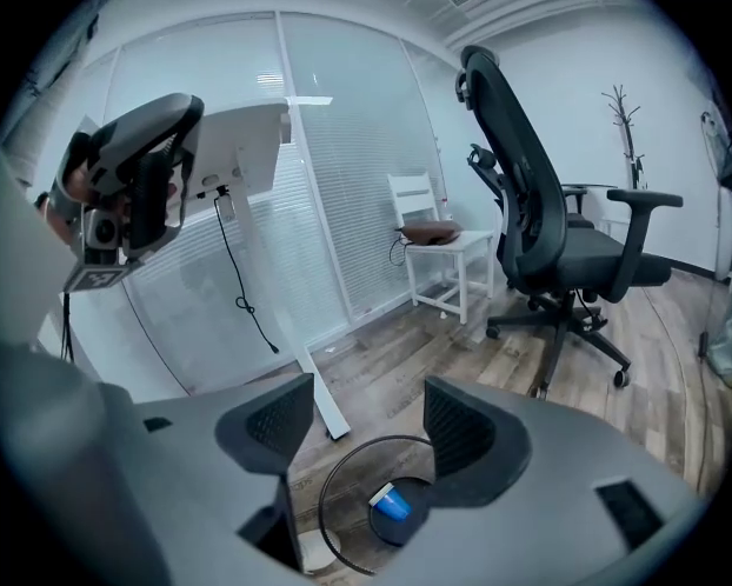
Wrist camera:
> which is deeper the white stool at 445,262 or the brown bag at 430,234
The white stool
> Please identify which of the surface at 464,311 and the surface at 467,166 is nearest the camera.
The surface at 464,311
> From this vantage point, how far off is the surface at 357,182? Answer in centimeters.
Approximately 92.8 cm
> I want to know how far the white stool at 445,262 is from the brown bag at 430,234. Answer in centimeters.
Approximately 78.2 cm
> When you look at this photo, can you tell me which of the two, the surface at 317,286 or the surface at 390,380, is positioned farther away from the camera that took it?
The surface at 317,286
> Give an estimate of the distance between the surface at 390,380 and the surface at 357,182. Answer in centimeters.
Approximately 104.2 cm
> what depth is the surface at 243,312 at
Answer in centimeters.
Approximately 81.2 cm
